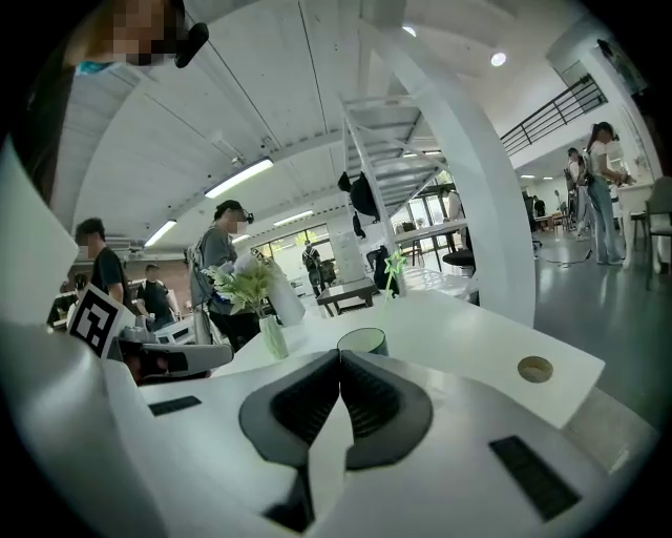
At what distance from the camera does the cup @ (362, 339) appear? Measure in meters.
Approximately 0.25 metres
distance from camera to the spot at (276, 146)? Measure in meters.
Approximately 2.05 metres
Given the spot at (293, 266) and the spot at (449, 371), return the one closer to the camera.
The spot at (449, 371)
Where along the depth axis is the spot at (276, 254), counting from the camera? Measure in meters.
Approximately 4.51 metres
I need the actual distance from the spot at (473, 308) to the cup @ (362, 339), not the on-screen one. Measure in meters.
Approximately 0.36 metres
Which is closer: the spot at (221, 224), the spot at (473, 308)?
The spot at (473, 308)
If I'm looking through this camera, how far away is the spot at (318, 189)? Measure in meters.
Approximately 4.08 metres
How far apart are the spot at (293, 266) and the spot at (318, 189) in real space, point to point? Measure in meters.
Approximately 2.27 metres
